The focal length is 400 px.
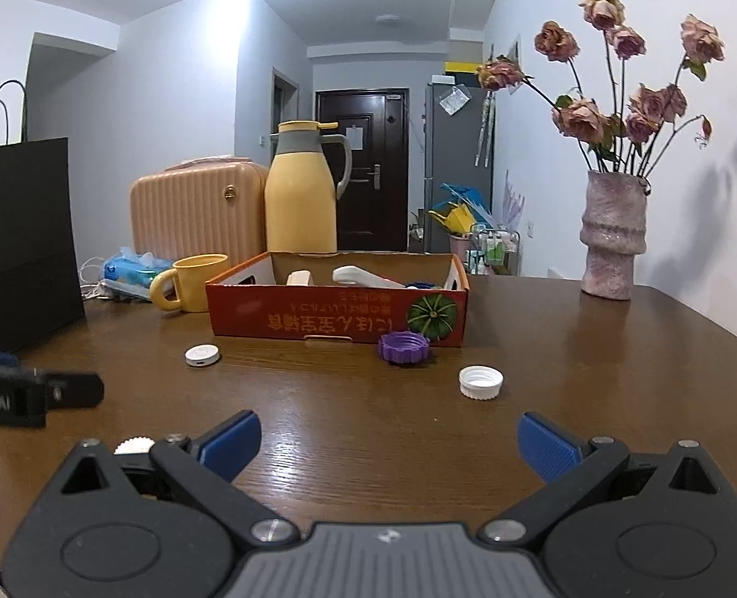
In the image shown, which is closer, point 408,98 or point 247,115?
point 247,115

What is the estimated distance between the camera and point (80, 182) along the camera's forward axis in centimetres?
294.9

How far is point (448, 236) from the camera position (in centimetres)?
312.0

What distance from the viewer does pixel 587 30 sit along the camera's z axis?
1002mm

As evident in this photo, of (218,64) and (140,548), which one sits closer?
(140,548)

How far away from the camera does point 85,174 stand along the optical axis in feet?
9.588

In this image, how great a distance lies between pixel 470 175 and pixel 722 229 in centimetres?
270.2

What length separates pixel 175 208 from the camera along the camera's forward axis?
2.351 ft

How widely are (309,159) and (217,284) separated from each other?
340 millimetres

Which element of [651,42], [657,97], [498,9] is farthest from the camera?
[498,9]

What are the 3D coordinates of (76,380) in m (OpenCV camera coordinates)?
(-0.141, 0.037, 0.149)

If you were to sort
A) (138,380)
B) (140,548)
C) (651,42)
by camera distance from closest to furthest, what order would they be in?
1. (140,548)
2. (138,380)
3. (651,42)

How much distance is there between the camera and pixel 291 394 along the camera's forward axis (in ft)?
1.186

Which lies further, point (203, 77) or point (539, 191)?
point (203, 77)

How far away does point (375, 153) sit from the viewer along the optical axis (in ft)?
15.381

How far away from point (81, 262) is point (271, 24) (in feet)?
9.647

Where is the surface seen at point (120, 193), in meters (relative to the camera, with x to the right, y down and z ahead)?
(-2.210, -0.965, 2.937)

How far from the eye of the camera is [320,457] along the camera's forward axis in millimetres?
273

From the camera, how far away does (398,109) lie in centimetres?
450.7

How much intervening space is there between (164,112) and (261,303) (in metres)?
3.146

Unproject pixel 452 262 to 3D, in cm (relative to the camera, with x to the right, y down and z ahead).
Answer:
(13.5, -6.0, 62.8)

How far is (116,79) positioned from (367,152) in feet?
10.131

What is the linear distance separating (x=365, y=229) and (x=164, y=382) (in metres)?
4.683
